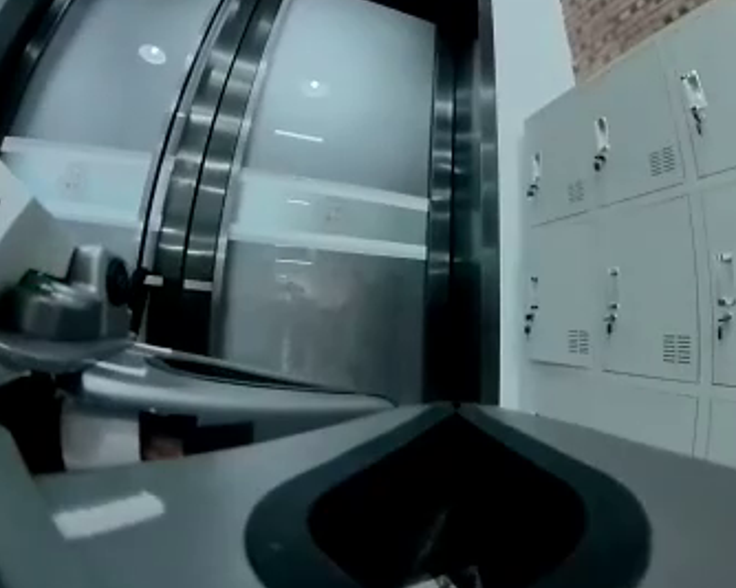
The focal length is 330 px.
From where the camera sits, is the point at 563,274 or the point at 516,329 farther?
the point at 516,329

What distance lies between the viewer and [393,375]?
1170mm

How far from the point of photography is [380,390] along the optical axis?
115.7cm

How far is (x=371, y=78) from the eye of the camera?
3.900 feet

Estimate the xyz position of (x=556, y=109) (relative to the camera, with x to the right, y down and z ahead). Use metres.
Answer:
(0.609, -0.625, 0.883)

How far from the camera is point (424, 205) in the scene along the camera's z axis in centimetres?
121.9

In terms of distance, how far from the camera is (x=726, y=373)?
409mm

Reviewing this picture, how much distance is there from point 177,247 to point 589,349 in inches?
48.60

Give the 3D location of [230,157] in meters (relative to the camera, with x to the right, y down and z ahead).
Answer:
(-0.468, -0.427, 1.052)

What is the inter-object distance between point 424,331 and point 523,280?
39.9 cm

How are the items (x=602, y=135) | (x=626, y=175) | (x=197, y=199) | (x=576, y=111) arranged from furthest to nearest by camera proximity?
(x=197, y=199) → (x=576, y=111) → (x=602, y=135) → (x=626, y=175)

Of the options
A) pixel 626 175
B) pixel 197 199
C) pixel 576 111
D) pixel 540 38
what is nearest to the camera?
pixel 626 175

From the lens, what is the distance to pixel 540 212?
970 mm

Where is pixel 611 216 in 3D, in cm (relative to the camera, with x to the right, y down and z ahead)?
(62.7, -19.1, 69.4)

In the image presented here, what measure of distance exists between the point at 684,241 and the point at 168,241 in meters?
1.388

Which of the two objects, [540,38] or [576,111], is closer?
[576,111]

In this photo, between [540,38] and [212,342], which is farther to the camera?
[540,38]

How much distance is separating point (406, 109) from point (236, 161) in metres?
0.679

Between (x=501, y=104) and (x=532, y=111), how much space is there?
16.8 centimetres

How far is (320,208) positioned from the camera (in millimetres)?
1139

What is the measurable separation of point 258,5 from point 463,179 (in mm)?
1096

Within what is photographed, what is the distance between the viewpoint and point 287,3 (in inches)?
41.22

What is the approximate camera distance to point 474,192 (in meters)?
1.079
